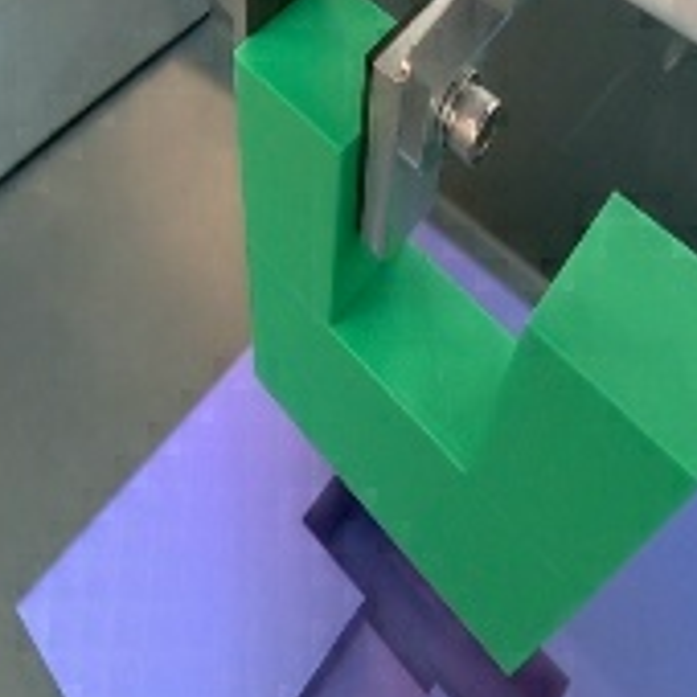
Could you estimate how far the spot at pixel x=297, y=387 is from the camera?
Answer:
19.1 centimetres
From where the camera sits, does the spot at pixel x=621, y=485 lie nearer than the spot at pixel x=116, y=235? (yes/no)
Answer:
Yes
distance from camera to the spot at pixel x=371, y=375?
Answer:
15.7 centimetres
